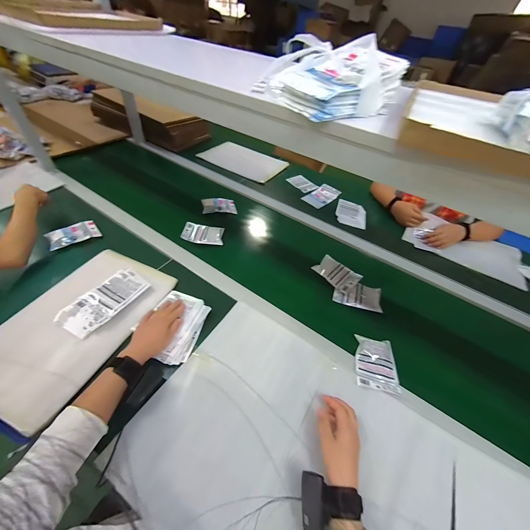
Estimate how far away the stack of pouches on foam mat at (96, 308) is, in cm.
58.5
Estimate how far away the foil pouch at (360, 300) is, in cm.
70.0
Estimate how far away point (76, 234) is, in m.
0.731
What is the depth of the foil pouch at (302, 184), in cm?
112.6
